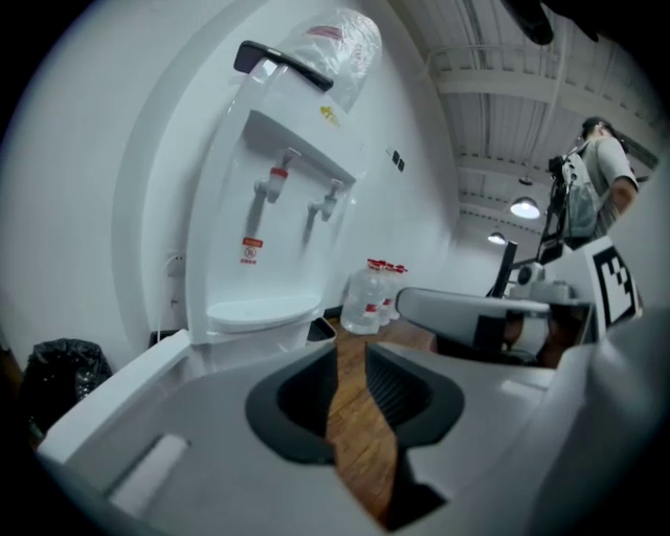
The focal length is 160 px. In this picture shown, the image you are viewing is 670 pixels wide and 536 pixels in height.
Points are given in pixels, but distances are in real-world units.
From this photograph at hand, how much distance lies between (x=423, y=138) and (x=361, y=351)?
2081 millimetres

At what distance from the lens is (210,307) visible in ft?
0.634

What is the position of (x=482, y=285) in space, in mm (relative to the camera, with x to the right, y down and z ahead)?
(4022, 561, 3527)

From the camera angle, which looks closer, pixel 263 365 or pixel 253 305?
pixel 263 365

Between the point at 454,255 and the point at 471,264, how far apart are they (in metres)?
0.551

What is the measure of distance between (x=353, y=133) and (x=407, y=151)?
4.392 feet

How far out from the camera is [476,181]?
270.3 cm

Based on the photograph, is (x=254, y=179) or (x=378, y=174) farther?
(x=378, y=174)

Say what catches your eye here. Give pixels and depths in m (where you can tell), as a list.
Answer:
- dispenser [273, 242]: 0.265 m
- person [601, 188]

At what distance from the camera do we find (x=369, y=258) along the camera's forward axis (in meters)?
1.256

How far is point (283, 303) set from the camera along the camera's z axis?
29.3 cm

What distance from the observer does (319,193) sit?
0.983 ft

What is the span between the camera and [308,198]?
285 millimetres

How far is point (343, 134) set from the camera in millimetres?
245

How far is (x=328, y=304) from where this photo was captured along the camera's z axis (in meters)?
1.073

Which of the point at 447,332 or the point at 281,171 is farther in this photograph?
the point at 281,171

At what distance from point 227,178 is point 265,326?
9.23 inches

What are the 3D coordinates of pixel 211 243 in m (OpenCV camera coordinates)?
(-0.176, -0.031, 0.183)
